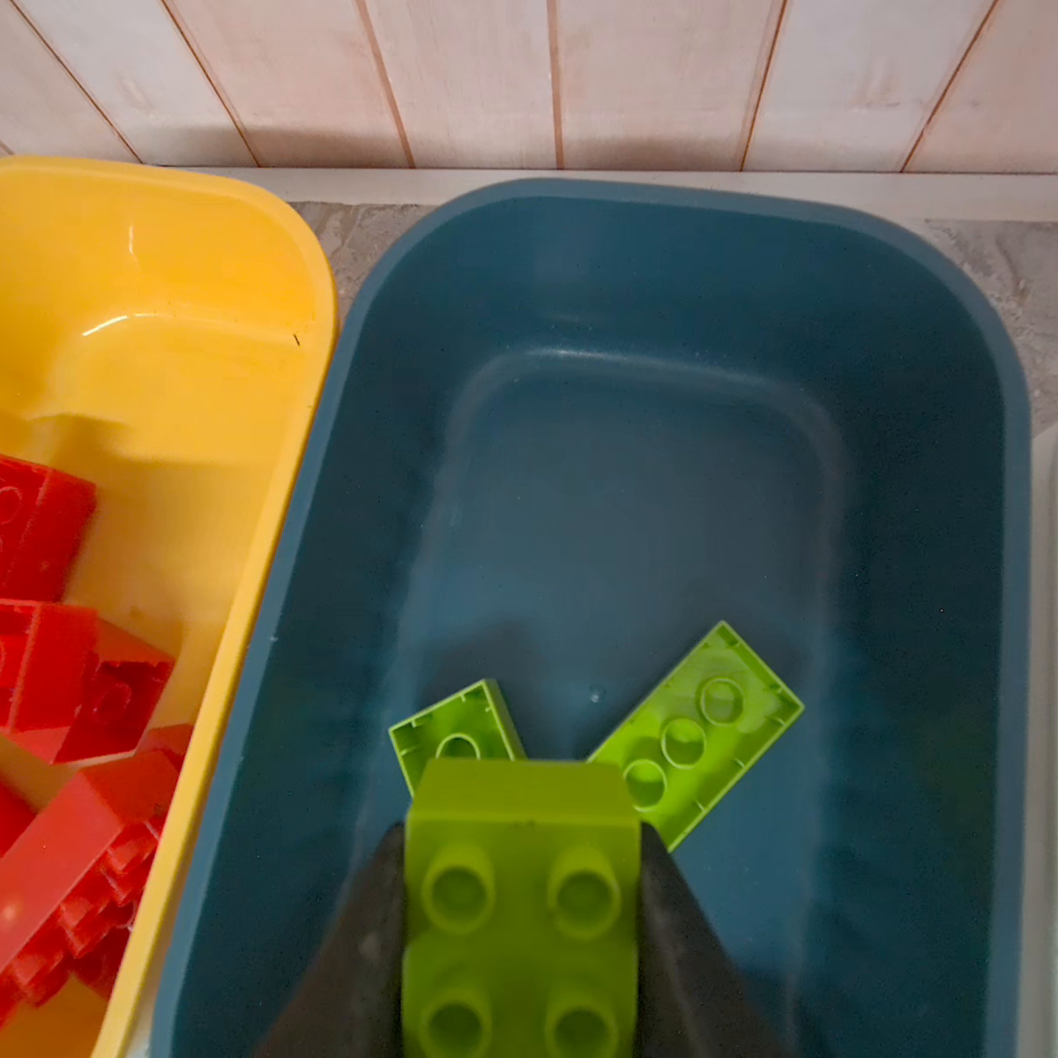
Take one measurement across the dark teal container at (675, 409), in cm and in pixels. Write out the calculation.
True size ≈ 16.7 cm
Opposite edges: (260, 616), (1025, 637)
Size in the image = √((1025 − 260)² + (637 − 616)²) = 765 px
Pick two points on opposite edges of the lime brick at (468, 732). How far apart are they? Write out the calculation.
True size ≈ 3.4 cm
Opposite edges: (398, 761), (508, 717)
Size in the image = √((508 − 398)² + (761 − 717)²) = 118 px
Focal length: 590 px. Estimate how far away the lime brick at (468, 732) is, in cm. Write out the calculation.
Depth = focal length × true size ÷ size in the image = 590 × 3.4 ÷ 118 = 17.0 cm
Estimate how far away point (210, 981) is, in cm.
12.9
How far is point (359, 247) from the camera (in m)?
0.255
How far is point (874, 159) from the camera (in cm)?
24.5
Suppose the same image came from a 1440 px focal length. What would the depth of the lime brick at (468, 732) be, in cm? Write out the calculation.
Depth = focal length × true size ÷ size in the image = 1440 × 3.4 ÷ 118 = 41.5 cm
